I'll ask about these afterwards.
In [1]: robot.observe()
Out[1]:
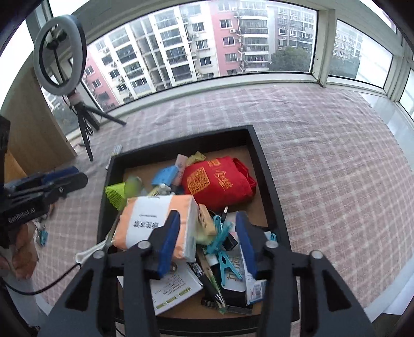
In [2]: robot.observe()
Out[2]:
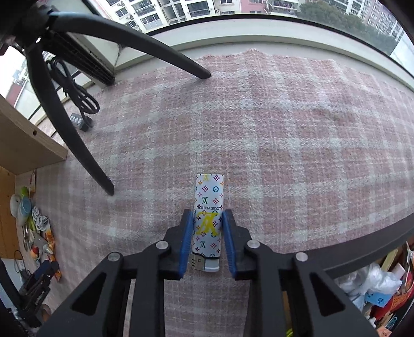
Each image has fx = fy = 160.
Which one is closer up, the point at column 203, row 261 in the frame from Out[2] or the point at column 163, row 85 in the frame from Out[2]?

The point at column 203, row 261 in the frame from Out[2].

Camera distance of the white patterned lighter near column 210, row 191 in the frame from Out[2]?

11.8 centimeters.

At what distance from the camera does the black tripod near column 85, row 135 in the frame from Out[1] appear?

36.2 centimeters.

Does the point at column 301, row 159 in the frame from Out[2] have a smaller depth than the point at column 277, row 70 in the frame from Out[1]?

Yes.

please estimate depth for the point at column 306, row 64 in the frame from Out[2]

13.4 centimeters.

